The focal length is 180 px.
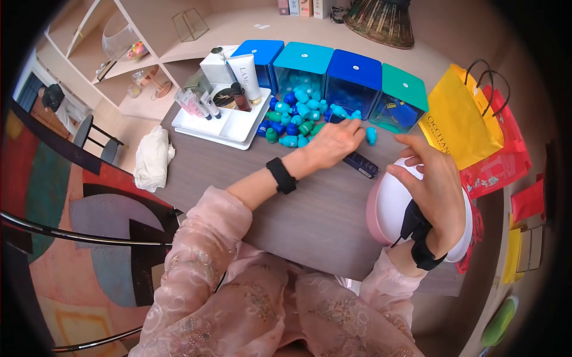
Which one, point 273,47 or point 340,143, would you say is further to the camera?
point 273,47

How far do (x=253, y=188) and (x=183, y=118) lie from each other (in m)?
0.38

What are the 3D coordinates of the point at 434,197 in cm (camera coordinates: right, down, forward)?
(15.6, 1.1, 13.4)

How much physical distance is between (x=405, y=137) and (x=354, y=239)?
0.774ft

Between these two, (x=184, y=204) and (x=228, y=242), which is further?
(x=184, y=204)

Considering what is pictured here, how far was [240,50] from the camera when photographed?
1.248 feet

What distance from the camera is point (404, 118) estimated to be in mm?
334

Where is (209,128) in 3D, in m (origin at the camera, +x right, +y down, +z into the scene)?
(-0.187, -0.155, 0.452)

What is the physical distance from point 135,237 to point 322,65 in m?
0.94

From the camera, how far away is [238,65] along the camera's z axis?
0.33m

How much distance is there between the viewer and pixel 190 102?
15.56 inches

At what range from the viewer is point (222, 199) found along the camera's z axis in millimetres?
267

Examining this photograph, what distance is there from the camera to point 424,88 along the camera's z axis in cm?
28.7

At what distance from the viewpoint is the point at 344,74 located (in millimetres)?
318

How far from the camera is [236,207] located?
0.897 feet

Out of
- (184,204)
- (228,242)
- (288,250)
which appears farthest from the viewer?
(184,204)

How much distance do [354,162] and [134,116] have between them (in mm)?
2013

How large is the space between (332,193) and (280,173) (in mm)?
142

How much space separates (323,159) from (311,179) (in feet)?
0.32

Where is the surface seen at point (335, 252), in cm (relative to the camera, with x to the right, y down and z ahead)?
(11.5, 13.5, 34.0)

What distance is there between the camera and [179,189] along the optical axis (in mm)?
425

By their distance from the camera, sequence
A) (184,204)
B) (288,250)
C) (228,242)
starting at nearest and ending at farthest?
(228,242) → (288,250) → (184,204)
